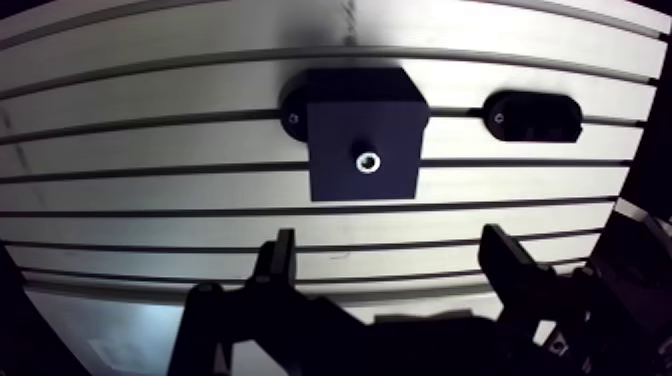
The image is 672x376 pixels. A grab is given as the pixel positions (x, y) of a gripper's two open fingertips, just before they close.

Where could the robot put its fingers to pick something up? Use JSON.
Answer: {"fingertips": [[534, 146], [537, 80]]}

